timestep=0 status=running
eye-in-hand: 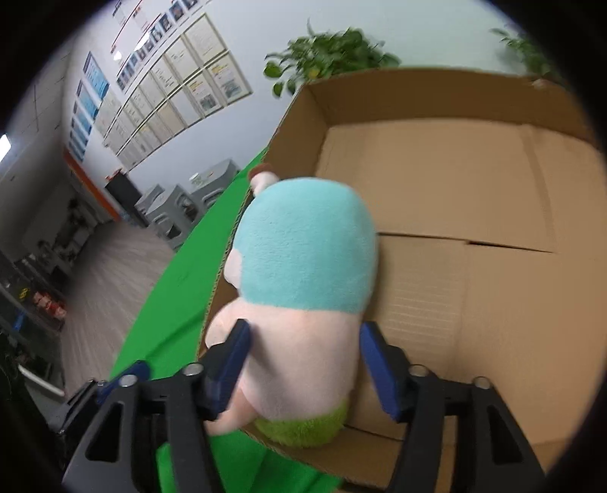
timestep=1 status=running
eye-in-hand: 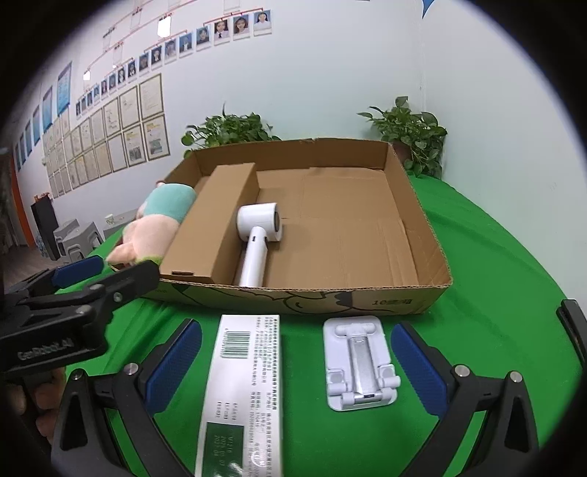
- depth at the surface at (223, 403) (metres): 0.144
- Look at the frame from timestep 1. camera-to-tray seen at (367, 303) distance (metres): 0.227
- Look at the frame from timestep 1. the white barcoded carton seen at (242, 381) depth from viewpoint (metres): 0.163
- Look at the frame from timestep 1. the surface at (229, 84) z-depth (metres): 1.031
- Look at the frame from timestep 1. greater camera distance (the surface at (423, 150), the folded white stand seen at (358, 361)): surface at (423, 150)
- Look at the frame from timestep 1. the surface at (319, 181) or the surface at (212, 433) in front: surface at (212, 433)
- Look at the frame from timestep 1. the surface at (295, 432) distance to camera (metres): 0.152
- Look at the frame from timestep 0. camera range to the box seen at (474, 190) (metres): 0.186
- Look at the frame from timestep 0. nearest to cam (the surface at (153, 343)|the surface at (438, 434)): surface at (438, 434)
